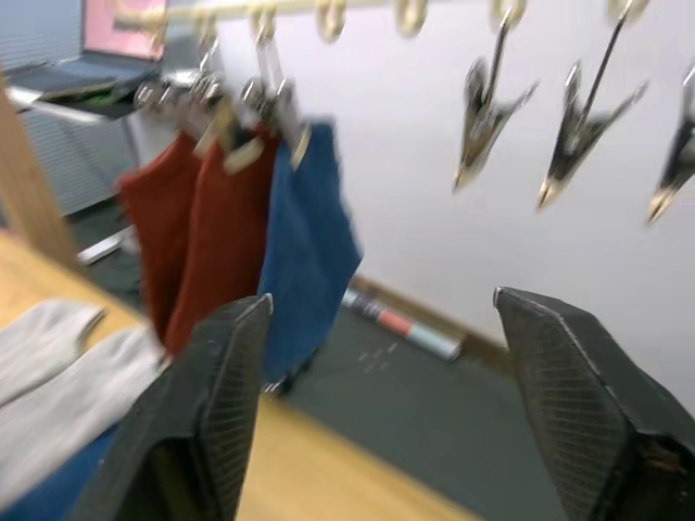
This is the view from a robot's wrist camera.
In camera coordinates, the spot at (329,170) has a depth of 0.257m.
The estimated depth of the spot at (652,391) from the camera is 0.062m.
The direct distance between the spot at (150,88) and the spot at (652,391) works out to 0.237m.
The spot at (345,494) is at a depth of 0.251m.
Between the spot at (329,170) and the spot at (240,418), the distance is 0.200m.
